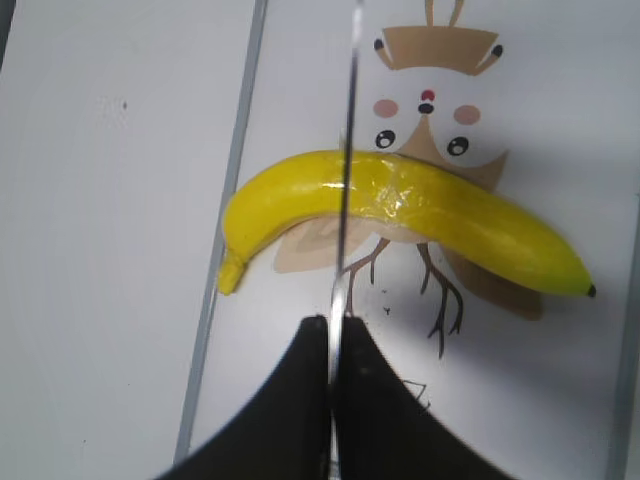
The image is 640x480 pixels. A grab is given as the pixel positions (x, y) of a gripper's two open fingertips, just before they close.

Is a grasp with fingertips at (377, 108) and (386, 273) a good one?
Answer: Yes

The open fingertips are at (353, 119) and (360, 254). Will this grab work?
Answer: Yes

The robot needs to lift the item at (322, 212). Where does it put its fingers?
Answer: [[378, 130], [382, 250]]

